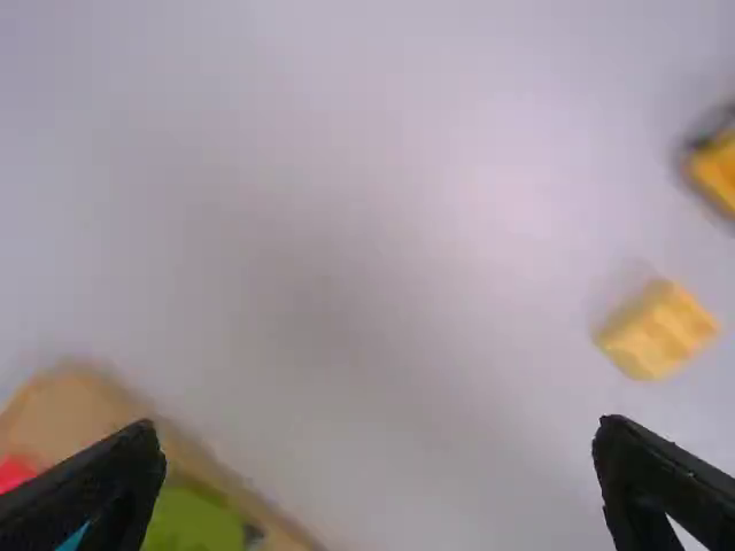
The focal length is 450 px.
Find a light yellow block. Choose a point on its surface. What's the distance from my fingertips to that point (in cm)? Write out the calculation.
Where the fingertips would meet: at (379, 442), depth ~ 9.5 cm
Light yellow block: at (659, 330), depth ~ 24.2 cm
Forward = object depth - fingertip depth = 24.2 - 9.5 = 14.7 cm
Right of the fingertips ~ 15.3 cm
Down from the fingertips ~ -0.7 cm
Distance = sqrt(forward**2 + right**2 + down**2) = sqrt(14.7**2 + 15.3**2 + (-0.7)**2) = 21.2 cm
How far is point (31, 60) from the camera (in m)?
0.254
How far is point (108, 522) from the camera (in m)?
0.081
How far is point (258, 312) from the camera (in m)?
0.264
